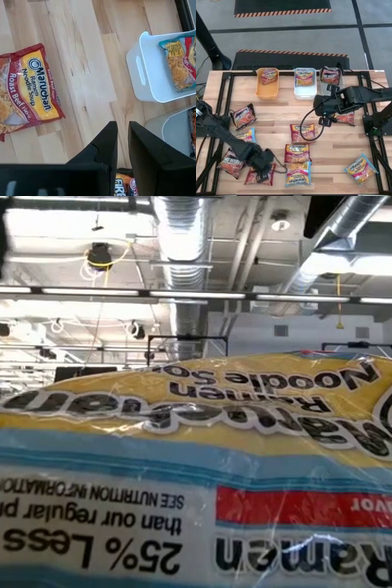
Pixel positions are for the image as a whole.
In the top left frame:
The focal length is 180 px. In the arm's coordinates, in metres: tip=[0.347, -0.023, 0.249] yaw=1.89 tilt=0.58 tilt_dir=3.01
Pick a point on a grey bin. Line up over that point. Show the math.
Grey bin: pixel (174, 128)
Spot straight below the gripper: (76, 127)
Gap right in the picture ~ 0.237 m
Gap up in the picture ~ -0.001 m
Picture right, in the arm's axes = (cos(yaw), sin(yaw)) = (cos(1.89), sin(1.89)) = (-0.314, 0.949)
Picture up, in the arm's axes = (-sin(yaw), cos(yaw)) = (-0.949, -0.314)
Move = gap right * picture right + gap up * picture up = 0.237 * (-0.314, 0.949) + (-0.001) * (-0.949, -0.314) = (-0.073, 0.225) m
New position = tip + move = (0.347, -0.023) + (-0.073, 0.225) = (0.274, 0.202) m
Length of the move = sqrt((-0.073)**2 + 0.225**2) = 0.237 m
Lined up to begin with (within 0.02 m)? 0.237 >= 0.02, so no
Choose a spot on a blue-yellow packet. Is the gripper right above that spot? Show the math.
Blue-yellow packet: pixel (194, 54)
Spot straight below the gripper: (76, 127)
Gap right in the picture ~ 0.243 m
Gap up in the picture ~ 0.159 m
Picture right, in the arm's axes = (cos(yaw), sin(yaw)) = (cos(1.89), sin(1.89)) = (-0.314, 0.949)
Picture up, in the arm's axes = (-sin(yaw), cos(yaw)) = (-0.949, -0.314)
Move = gap right * picture right + gap up * picture up = 0.243 * (-0.314, 0.949) + 0.159 * (-0.949, -0.314) = (-0.227, 0.181) m
New position = tip + move = (0.347, -0.023) + (-0.227, 0.181) = (0.120, 0.158) m
Length of the move = sqrt((-0.227)**2 + 0.181**2) = 0.290 m
Lined up (within 0.02 m)? 0.290 >= 0.02, so no
